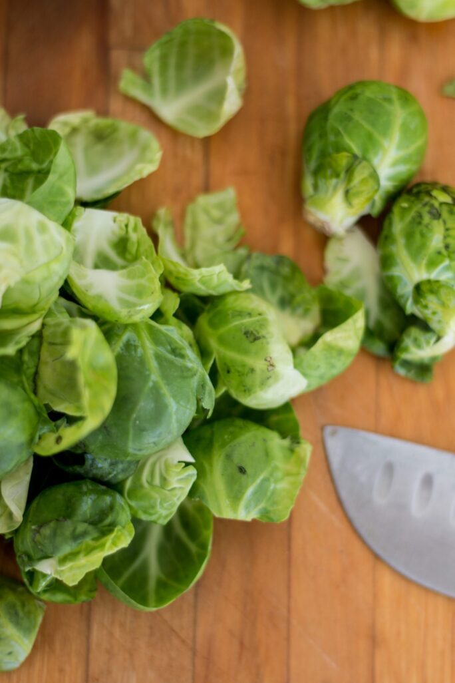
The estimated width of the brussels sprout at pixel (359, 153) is 1.3 inches.
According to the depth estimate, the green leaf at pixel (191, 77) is 13.4 inches from the camera.
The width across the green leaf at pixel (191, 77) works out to 1.2 inches.
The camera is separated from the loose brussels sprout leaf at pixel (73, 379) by 11.0 inches.
